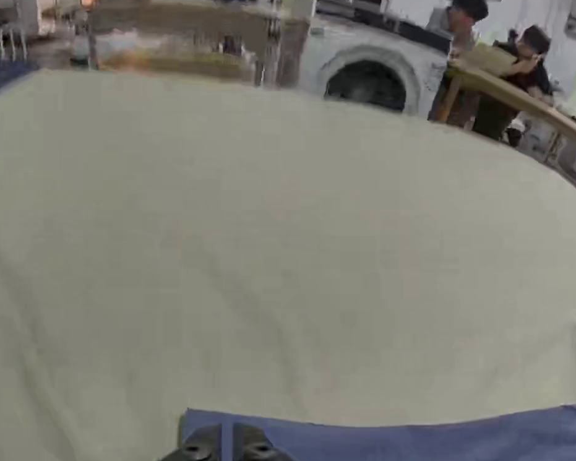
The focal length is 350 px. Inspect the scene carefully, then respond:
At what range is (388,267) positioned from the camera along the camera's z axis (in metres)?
0.34

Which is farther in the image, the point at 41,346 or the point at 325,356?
the point at 325,356

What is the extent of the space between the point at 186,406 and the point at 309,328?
0.11m

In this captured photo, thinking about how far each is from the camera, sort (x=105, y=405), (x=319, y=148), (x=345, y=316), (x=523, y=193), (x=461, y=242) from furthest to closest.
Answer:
(x=523, y=193), (x=319, y=148), (x=461, y=242), (x=345, y=316), (x=105, y=405)

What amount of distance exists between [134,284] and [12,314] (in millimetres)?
94

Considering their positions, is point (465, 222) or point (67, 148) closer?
point (67, 148)

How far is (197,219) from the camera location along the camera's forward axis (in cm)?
32.2

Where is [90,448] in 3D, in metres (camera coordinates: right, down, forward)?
(-0.102, 0.116, 0.141)

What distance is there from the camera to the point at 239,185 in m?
0.39

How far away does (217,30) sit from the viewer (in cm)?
123.2

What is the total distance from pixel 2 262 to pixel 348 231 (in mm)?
327

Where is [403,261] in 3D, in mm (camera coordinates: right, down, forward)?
(118, 29, 351)

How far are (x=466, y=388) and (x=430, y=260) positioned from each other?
155 millimetres

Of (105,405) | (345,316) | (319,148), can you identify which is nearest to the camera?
(105,405)

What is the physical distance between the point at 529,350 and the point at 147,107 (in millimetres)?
635

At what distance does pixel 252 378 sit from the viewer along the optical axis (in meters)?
0.21

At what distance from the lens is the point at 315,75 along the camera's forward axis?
49.99 inches

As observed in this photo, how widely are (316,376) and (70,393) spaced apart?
156 mm

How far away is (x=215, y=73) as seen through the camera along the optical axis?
1385mm

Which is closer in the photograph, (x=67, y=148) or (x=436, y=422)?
(x=436, y=422)

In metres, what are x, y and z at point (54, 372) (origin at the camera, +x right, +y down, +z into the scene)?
(-0.139, 0.084, 0.167)

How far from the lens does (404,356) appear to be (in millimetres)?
253

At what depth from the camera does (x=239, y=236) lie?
12.43 inches
